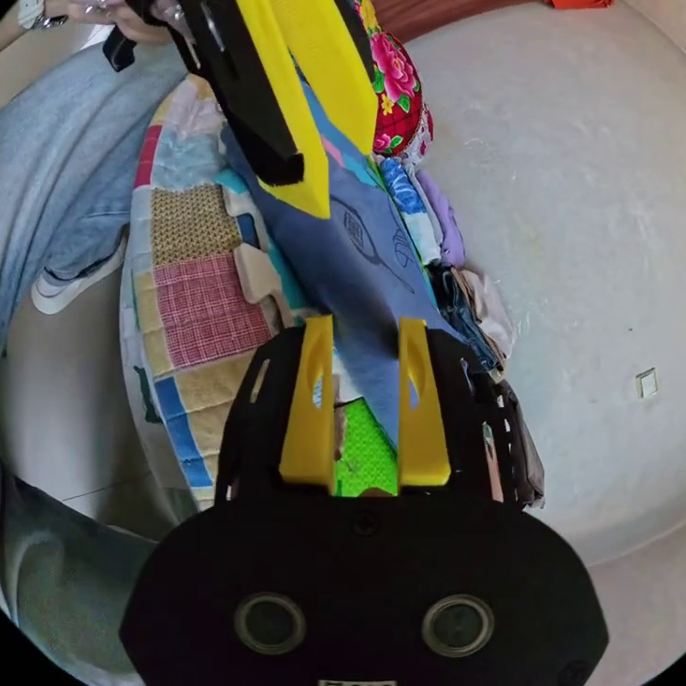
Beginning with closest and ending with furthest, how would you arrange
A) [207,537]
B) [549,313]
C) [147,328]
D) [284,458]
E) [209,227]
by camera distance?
1. [207,537]
2. [284,458]
3. [147,328]
4. [209,227]
5. [549,313]

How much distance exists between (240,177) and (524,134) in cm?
122.2

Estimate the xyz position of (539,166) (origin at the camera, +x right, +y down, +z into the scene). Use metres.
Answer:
(0.776, -0.694, 0.713)

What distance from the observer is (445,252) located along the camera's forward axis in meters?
0.699

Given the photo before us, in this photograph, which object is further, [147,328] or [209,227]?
[209,227]

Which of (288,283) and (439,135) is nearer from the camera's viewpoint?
(288,283)

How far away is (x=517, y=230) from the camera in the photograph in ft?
2.686

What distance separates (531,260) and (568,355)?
15.61 inches

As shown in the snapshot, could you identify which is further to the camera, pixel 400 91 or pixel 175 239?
pixel 400 91

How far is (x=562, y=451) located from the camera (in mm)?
821

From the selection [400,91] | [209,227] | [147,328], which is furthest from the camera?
[400,91]

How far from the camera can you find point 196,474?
5.71 inches

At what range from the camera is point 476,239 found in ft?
2.970

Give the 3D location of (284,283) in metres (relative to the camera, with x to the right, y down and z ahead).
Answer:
(-0.042, -0.042, 0.183)

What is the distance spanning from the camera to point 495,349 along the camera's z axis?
629 millimetres

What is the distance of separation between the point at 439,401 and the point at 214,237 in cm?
18.9

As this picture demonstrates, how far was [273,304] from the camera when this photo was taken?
185 mm

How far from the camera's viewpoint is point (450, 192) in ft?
3.030

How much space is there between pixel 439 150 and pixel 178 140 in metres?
1.132

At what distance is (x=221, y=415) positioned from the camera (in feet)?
0.510

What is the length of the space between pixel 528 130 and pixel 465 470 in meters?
1.327

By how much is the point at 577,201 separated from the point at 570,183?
8.0 centimetres

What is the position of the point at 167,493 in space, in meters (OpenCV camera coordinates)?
(-0.266, 0.230, 0.315)
